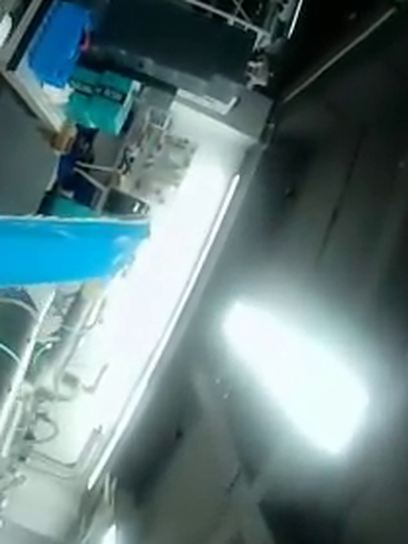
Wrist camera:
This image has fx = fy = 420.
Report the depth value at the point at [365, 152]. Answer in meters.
about 3.73m

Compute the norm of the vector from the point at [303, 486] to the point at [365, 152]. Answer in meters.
about 2.98m

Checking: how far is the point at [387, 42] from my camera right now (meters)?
about 2.89m

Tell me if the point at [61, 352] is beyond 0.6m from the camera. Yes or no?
yes

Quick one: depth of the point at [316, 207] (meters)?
about 4.35m

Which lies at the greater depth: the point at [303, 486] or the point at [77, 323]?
the point at [303, 486]

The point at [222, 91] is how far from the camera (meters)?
about 1.73m

